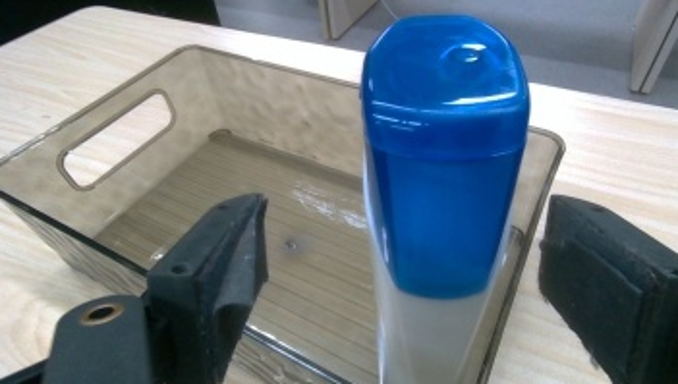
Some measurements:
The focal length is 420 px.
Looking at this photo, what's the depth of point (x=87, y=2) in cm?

121.7 cm

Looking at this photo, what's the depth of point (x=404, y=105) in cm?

7.3 cm

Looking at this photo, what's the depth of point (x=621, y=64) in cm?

145.4 cm

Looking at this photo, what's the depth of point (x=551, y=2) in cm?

182.3 cm

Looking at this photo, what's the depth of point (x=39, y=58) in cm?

49.0 cm

